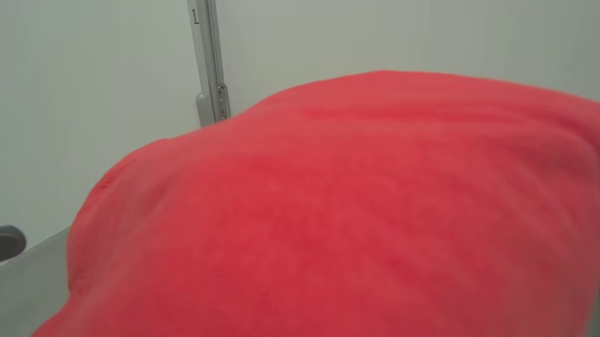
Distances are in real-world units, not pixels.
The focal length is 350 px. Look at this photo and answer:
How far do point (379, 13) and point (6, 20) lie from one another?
66.9 cm

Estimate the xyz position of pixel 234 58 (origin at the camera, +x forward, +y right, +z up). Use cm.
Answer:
(93.3, -18.1, 30.6)

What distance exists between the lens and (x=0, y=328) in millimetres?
550

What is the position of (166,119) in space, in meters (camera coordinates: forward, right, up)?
(0.835, -0.335, 0.121)

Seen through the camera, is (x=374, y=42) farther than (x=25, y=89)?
Yes

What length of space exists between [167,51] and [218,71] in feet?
0.731

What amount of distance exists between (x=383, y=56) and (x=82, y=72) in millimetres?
606

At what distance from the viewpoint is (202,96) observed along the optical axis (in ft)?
2.933

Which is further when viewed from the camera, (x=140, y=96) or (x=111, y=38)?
(x=140, y=96)

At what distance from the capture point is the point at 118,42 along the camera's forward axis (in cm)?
66.3

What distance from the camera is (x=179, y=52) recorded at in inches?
31.26

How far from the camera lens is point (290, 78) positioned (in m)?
0.865

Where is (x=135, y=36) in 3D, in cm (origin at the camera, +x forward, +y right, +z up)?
(68.9, -35.2, 28.3)

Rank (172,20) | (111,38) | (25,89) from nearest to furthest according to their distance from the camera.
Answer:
(25,89) < (111,38) < (172,20)

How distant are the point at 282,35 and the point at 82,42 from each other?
0.440 meters

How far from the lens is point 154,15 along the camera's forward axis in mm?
705

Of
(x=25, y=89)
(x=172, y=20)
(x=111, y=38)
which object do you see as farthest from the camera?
(x=172, y=20)

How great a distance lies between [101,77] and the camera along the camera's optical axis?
0.661 meters

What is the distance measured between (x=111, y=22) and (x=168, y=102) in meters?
0.235

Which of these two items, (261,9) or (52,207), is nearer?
(52,207)

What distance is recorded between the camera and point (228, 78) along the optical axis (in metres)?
0.981

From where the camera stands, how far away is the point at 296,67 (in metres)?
0.842

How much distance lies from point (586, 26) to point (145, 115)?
83.3 cm
